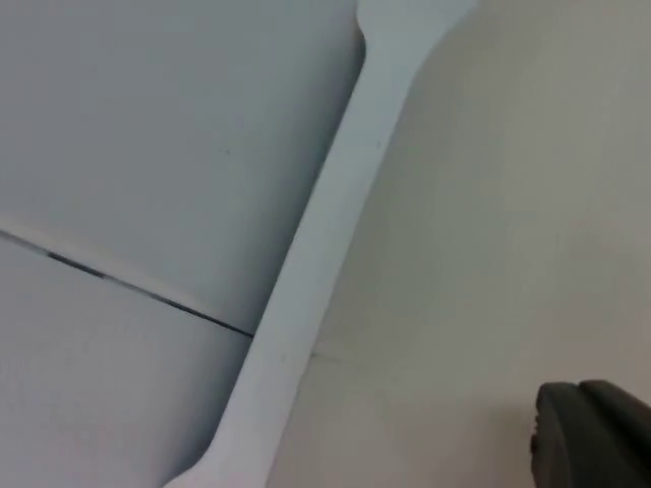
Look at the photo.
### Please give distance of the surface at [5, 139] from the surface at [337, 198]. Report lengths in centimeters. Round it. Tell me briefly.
Around 25 centimeters.

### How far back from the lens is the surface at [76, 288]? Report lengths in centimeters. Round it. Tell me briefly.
The camera is 36 centimeters from the surface at [76, 288].

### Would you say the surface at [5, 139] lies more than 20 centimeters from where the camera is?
Yes

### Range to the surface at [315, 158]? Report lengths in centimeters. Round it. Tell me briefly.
It's about 53 centimeters away.

